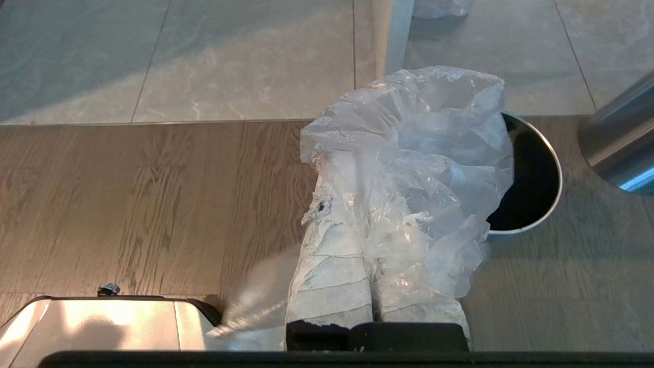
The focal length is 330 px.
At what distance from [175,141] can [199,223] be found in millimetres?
248

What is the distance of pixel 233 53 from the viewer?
98.0cm

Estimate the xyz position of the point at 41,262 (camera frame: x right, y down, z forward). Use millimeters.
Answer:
(-657, 177, 749)

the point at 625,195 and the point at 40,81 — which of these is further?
the point at 40,81

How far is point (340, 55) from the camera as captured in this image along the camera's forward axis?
0.95 metres

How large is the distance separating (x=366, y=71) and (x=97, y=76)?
2.612ft

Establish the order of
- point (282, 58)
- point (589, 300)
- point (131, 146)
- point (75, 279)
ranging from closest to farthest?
point (589, 300) < point (75, 279) < point (131, 146) < point (282, 58)

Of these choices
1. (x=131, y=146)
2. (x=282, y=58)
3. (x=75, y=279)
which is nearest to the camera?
(x=75, y=279)

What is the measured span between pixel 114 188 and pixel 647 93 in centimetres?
119.6

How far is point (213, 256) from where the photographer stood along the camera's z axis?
28.93 inches

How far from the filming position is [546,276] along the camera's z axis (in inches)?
26.70

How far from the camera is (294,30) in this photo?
1006 mm

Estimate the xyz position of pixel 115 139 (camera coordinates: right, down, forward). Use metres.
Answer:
(-0.568, -0.124, 0.877)

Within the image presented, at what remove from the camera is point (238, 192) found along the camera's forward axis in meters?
0.79

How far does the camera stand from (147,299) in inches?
17.12

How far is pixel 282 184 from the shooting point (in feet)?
2.61

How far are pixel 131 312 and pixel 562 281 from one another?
78.3 centimetres

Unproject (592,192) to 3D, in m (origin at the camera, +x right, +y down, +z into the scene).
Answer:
(0.614, 0.016, 0.748)

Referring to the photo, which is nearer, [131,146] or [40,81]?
[131,146]

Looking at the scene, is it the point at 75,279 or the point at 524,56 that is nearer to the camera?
the point at 75,279

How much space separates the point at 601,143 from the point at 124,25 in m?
1.40

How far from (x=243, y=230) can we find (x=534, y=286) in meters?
0.64

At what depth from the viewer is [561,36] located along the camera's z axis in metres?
0.94
